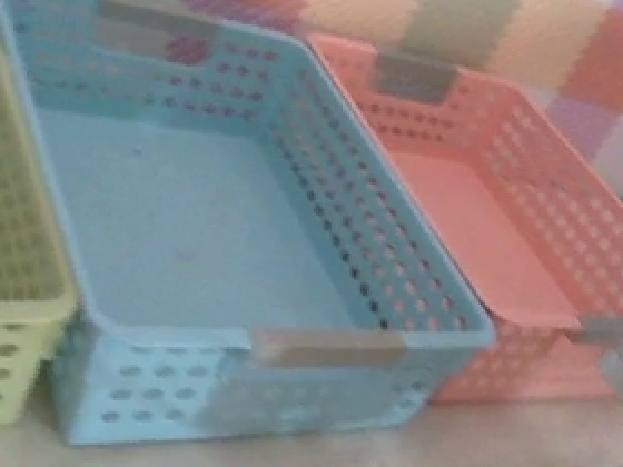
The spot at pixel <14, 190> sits 40.9 centimeters from the camera.
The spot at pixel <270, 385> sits 39.6 centimeters from the camera.
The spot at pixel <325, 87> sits 59.0 centimeters from the camera.
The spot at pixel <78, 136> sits 56.6 centimeters from the camera.
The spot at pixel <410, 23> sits 69.9 centimeters from the camera.
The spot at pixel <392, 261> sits 50.9 centimeters from the camera.
